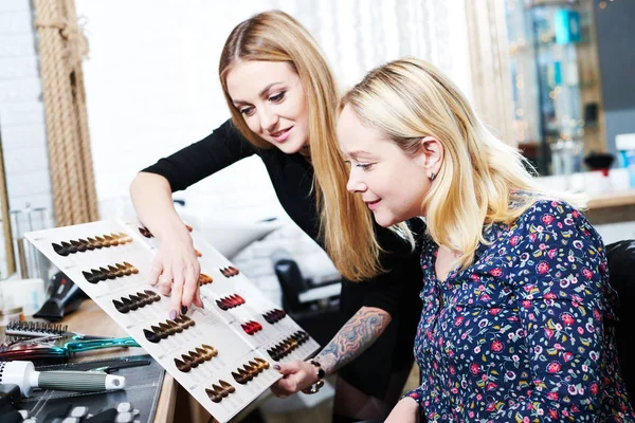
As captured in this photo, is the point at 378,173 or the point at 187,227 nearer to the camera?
the point at 378,173

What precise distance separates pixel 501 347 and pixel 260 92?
768 mm

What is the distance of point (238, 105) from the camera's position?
1.61 meters

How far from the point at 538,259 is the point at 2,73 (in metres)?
2.62

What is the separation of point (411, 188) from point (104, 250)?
22.1 inches

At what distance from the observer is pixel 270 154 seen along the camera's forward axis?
1794 mm

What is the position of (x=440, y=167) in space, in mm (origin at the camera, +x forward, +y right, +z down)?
(1237, 217, -77)

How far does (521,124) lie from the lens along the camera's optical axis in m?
3.87

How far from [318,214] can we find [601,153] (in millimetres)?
2637

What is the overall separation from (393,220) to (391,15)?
7.92ft

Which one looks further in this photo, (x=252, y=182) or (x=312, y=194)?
(x=252, y=182)

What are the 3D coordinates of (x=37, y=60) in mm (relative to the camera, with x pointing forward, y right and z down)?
(2998, -1196, -644)

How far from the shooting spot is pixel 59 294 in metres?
1.89

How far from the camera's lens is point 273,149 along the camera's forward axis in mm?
1792

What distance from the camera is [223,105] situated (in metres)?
3.39

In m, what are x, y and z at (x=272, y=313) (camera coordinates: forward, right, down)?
(1.54, -0.10, 0.22)

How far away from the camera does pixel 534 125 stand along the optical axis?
388cm

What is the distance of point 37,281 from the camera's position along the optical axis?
78.7 inches

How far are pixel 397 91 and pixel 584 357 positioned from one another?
1.77 feet

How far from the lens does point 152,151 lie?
3.32m

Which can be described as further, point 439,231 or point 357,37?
point 357,37

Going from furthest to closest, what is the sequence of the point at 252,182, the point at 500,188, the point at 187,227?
the point at 252,182 > the point at 187,227 > the point at 500,188

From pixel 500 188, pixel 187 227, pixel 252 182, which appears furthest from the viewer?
pixel 252 182
